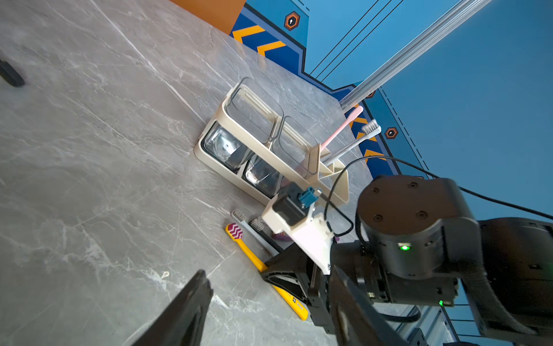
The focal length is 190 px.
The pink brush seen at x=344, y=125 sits 29.7 cm from the camera.
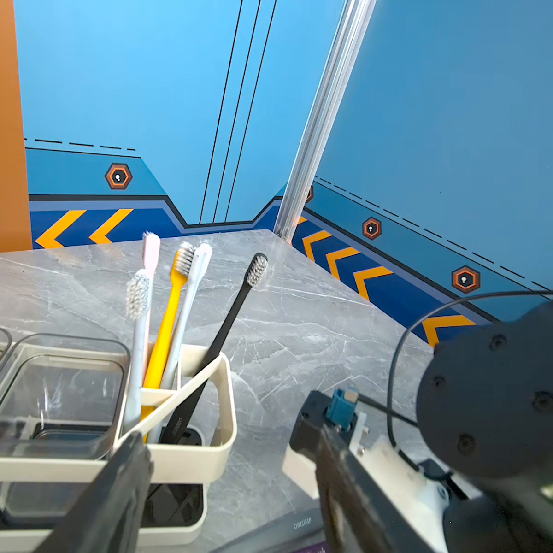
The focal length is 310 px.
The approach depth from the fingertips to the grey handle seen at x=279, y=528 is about 7.7 cm.
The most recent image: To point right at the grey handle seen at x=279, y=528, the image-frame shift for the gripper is down.
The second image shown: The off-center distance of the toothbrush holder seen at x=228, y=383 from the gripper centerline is 0.4 cm to the left.
